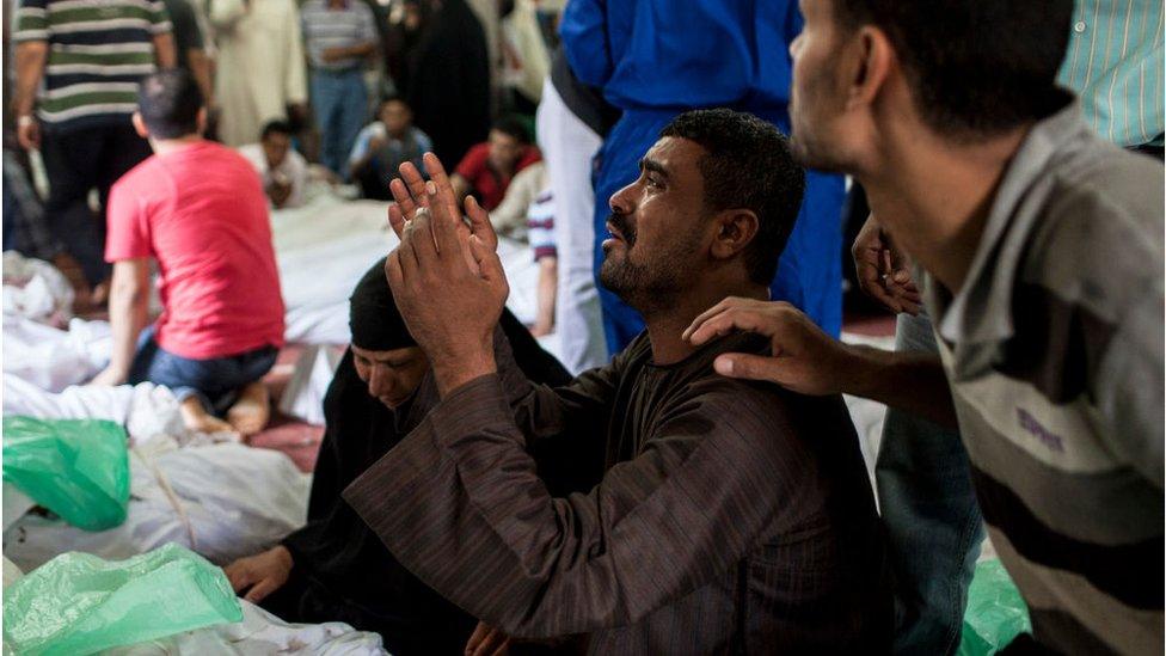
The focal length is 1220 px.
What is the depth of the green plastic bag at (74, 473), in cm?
225.4
